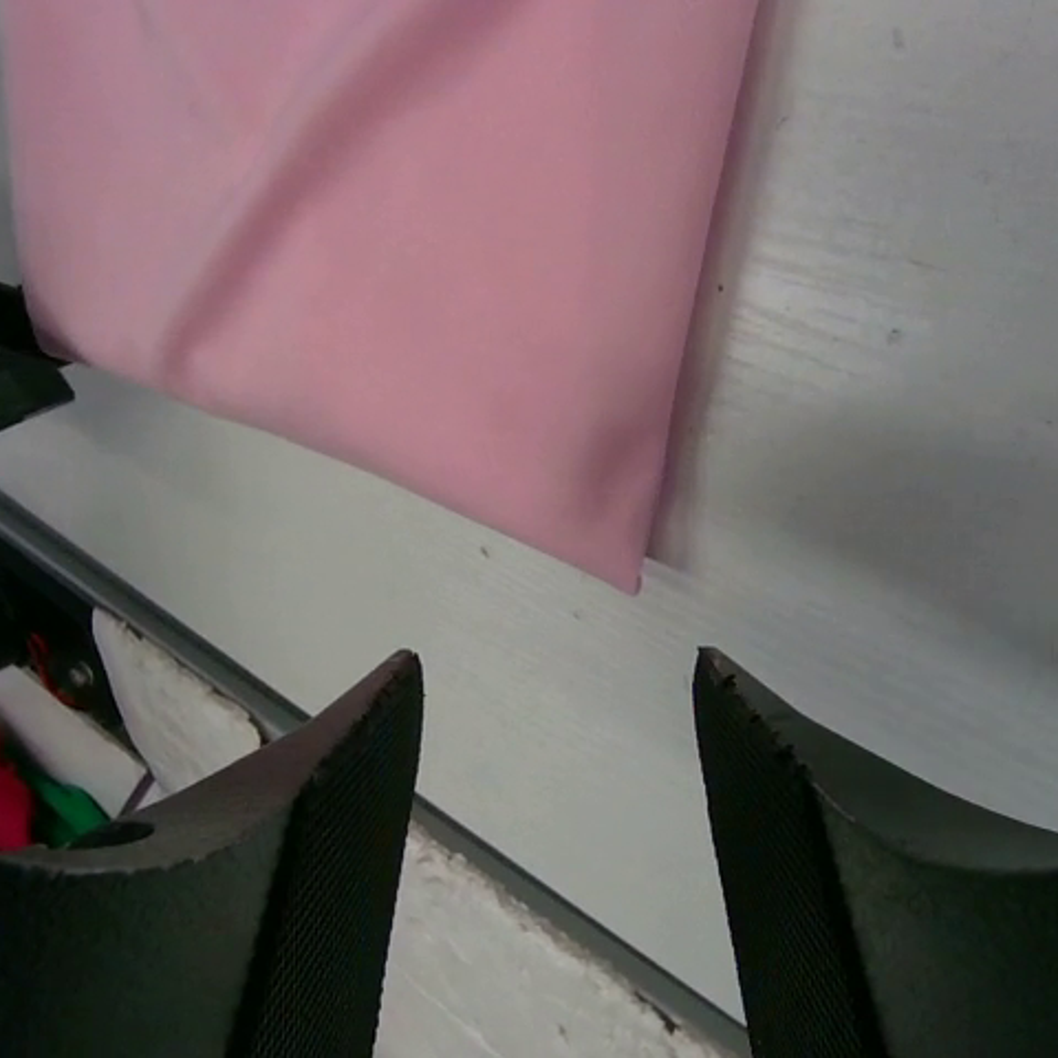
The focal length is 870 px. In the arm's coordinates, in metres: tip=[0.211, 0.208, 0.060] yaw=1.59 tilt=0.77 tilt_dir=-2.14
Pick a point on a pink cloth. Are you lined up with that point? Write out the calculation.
Pink cloth: pixel (391, 232)
Spot straight below the gripper: (716, 537)
Offset right in the picture ≈ -0.077 m
Offset up in the picture ≈ 0.057 m
Picture right, in the arm's axes = (cos(yaw), sin(yaw)) = (cos(1.59), sin(1.59)) = (-0.019, 1.000)
Picture up, in the arm's axes = (-sin(yaw), cos(yaw)) = (-1.000, -0.019)
Move = offset right × picture right + offset up × picture up = -0.077 × (-0.019, 1.000) + 0.057 × (-1.000, -0.019) = (-0.056, -0.078) m
Goal = tip + move = (0.211, 0.208) + (-0.056, -0.078) = (0.155, 0.130) m
Distance to move = √((-0.056)² + (-0.078)²) = 0.096 m
Lined up (within 0.02 m)? 0.096 ≥ 0.02, so no
